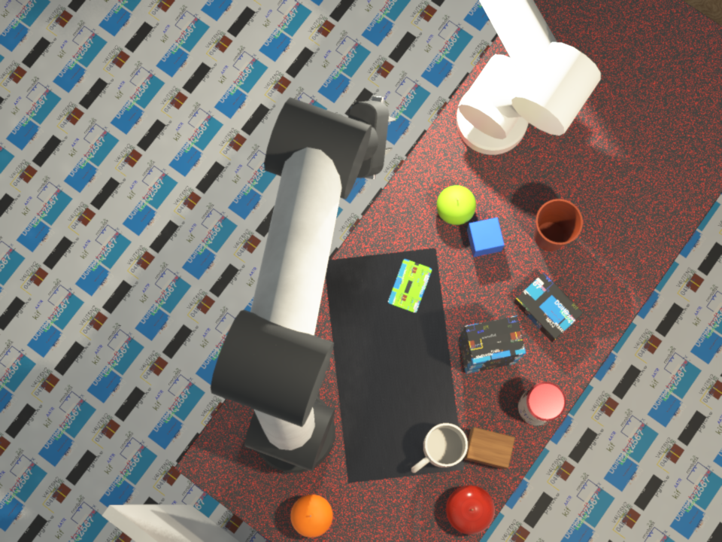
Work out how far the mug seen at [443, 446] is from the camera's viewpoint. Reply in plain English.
The z-distance from the camera to the mug seen at [443, 446] is 2.09 metres.

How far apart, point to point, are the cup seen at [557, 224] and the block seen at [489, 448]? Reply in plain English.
Taking depth into account, the cup seen at [557, 224] and the block seen at [489, 448] are 0.43 metres apart.

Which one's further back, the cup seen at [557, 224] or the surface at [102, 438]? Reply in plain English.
Measured from the camera, the farther of the cup seen at [557, 224] and the surface at [102, 438] is the surface at [102, 438].

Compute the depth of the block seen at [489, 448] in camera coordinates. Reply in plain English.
As far as I can tell, the block seen at [489, 448] is 2.03 metres from the camera.

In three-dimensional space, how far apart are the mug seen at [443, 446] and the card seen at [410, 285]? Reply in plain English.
Straight-line distance, the mug seen at [443, 446] to the card seen at [410, 285]: 0.29 metres.

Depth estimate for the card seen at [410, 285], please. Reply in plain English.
The card seen at [410, 285] has a depth from the camera of 2.15 metres.

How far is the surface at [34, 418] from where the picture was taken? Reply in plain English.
The surface at [34, 418] has a depth from the camera of 2.72 metres.

